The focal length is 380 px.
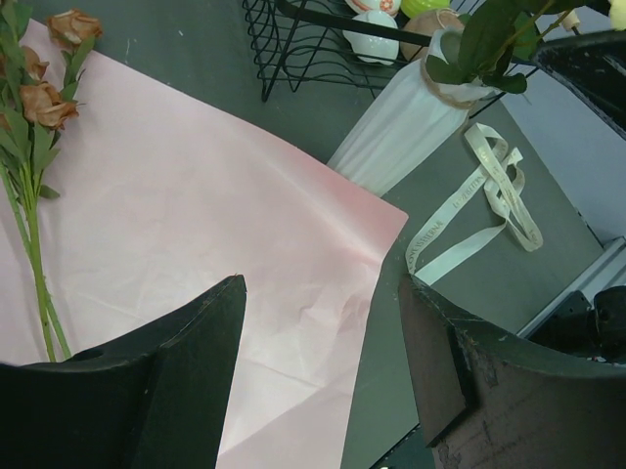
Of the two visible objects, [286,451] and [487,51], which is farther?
[286,451]

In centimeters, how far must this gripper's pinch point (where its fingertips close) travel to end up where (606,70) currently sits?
20.3

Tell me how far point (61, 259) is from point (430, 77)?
377mm

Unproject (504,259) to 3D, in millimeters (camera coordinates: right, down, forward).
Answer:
(289, 38, 589)

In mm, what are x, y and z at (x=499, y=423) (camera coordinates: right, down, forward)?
(31, 32, 65)

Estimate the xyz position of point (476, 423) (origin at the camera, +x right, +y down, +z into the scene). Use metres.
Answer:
(0.031, 0.037, 0.074)

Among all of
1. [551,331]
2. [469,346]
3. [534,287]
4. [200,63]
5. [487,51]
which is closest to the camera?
[469,346]

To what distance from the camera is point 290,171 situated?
481 millimetres

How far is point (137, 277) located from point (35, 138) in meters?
0.156

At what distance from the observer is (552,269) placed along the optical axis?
0.624 m

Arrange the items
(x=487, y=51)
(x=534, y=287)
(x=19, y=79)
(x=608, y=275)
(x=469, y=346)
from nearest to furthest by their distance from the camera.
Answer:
(x=469, y=346) < (x=487, y=51) < (x=19, y=79) < (x=534, y=287) < (x=608, y=275)

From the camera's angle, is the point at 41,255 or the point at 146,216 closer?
the point at 41,255

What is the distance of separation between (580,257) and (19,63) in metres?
0.827

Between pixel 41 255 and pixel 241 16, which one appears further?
pixel 241 16

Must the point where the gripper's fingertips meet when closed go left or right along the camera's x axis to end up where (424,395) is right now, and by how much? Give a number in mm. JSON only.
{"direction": "right", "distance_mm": 30}

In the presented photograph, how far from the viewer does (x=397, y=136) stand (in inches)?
14.50

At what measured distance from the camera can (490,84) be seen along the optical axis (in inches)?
11.64

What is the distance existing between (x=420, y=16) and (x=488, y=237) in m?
0.381

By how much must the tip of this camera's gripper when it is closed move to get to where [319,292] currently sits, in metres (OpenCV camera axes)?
(0.001, 0.048, 0.301)

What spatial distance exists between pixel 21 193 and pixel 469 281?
1.762 ft

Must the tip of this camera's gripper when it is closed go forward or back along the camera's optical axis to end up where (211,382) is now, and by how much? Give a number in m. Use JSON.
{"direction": "back", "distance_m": 0.043}

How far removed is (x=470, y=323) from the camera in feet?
0.307

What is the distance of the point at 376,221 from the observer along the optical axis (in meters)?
0.465

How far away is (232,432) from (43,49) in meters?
0.467

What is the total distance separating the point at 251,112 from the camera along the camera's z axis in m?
0.511

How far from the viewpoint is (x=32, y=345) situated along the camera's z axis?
33.1 cm

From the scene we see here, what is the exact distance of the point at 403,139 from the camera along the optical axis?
1.210 feet
